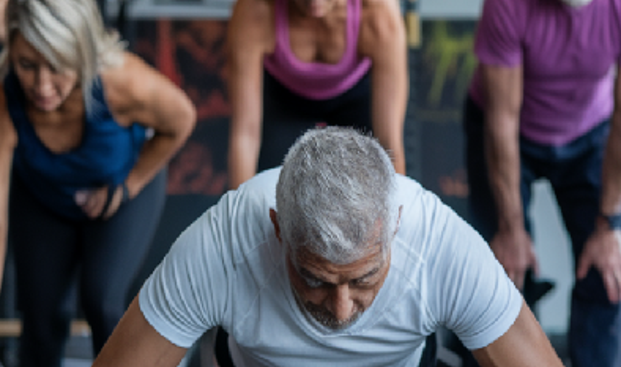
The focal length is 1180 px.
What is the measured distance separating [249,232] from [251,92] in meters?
1.08

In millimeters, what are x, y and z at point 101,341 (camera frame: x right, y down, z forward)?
(-497, 375, 2792)

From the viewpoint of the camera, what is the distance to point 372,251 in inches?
62.8

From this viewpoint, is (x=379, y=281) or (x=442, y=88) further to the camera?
(x=442, y=88)

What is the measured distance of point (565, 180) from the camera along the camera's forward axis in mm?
3026

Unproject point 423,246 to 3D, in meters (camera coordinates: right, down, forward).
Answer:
(0.17, 0.09, 1.76)

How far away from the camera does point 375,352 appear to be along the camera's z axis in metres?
1.90

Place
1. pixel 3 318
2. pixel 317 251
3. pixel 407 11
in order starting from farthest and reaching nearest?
pixel 3 318 > pixel 407 11 > pixel 317 251

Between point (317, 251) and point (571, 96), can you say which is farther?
point (571, 96)

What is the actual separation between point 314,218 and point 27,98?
1289mm

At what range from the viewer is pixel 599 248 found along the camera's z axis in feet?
9.47

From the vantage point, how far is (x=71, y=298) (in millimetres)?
2757

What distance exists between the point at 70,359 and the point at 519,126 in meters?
2.25

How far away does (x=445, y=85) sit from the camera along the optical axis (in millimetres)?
6483

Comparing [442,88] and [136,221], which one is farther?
[442,88]

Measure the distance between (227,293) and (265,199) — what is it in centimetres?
16

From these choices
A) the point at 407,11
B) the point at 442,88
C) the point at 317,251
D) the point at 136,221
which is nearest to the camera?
the point at 317,251

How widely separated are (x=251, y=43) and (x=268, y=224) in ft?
3.74

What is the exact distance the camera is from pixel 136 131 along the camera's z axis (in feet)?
9.24

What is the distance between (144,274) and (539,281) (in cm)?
296

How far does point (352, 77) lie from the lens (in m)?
2.90

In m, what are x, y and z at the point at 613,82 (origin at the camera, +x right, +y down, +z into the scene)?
(0.79, -0.26, 3.10)

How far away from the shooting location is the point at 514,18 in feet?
9.46
